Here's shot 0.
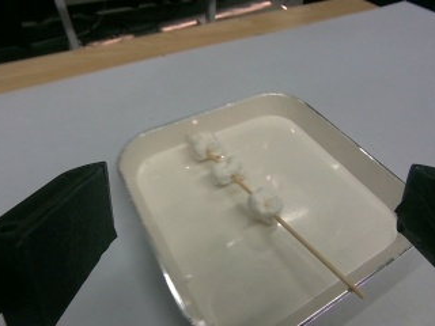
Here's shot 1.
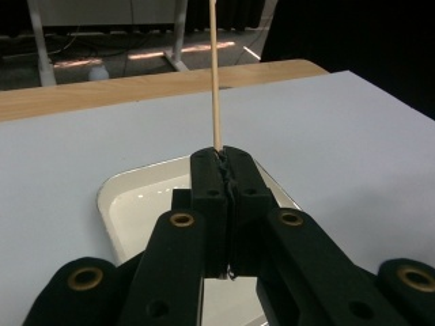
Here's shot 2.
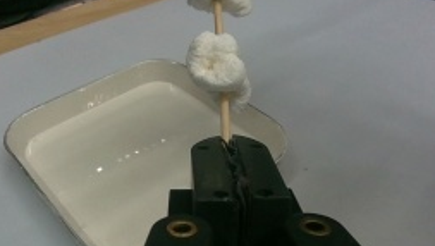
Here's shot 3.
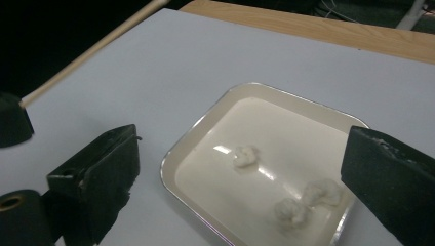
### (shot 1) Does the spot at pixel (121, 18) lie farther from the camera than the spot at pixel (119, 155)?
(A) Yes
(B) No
A

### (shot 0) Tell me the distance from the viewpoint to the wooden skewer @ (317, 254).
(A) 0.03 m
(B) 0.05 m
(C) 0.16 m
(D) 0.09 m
C

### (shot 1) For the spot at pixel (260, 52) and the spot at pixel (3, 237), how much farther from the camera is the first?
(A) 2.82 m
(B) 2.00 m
B

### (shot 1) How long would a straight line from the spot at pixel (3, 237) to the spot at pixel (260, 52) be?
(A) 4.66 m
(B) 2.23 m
B

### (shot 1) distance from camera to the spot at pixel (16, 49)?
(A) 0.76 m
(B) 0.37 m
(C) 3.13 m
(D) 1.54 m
D

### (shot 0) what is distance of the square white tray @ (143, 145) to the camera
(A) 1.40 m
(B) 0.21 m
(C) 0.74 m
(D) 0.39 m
B

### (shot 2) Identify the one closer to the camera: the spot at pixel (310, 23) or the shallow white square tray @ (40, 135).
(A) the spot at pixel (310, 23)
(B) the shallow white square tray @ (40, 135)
B

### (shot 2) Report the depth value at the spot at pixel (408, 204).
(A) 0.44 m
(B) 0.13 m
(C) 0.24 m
C

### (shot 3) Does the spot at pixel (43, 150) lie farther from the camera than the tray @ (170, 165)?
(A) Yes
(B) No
A

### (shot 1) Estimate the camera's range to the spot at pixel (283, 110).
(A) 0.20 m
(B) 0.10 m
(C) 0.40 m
C

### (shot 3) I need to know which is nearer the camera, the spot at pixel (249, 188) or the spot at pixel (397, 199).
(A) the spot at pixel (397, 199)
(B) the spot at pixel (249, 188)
A

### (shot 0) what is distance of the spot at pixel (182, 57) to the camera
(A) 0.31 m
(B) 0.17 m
A

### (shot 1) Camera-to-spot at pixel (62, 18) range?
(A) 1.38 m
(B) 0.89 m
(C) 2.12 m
A

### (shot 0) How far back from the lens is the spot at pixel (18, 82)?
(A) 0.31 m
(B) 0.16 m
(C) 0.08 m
A

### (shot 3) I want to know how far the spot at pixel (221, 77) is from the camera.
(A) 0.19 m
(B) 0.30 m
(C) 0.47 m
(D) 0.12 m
B

